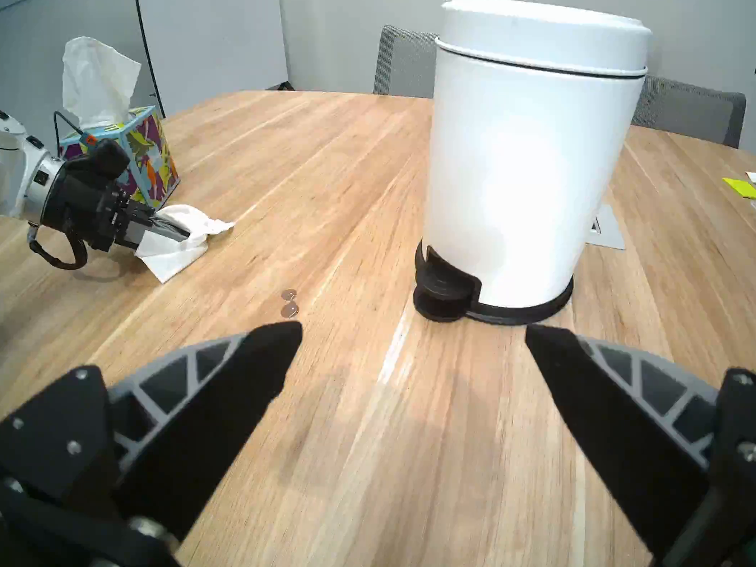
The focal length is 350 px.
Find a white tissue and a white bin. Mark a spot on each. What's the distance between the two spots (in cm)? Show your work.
White tissue: at (99, 77), depth ≈ 38.1 cm
White bin: at (537, 89), depth ≈ 21.6 cm
Offset in the image plane ≈ 50.4 cm
Depth offset = 38.1 - 21.6 = 16.5 cm
Distance = sqrt(offset in the image plane^2 + depth offset^2) = sqrt(50.4^2 + 16.5^2) = 53.0 cm
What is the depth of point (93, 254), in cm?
39.3
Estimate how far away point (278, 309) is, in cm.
34.4
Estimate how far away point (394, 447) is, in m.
0.243
